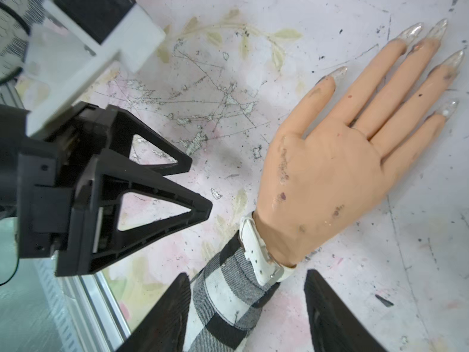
[request] Compute the distance from the fingertips to the watch seen at 272,273. Measure in inches.
[reply] 2.2 in
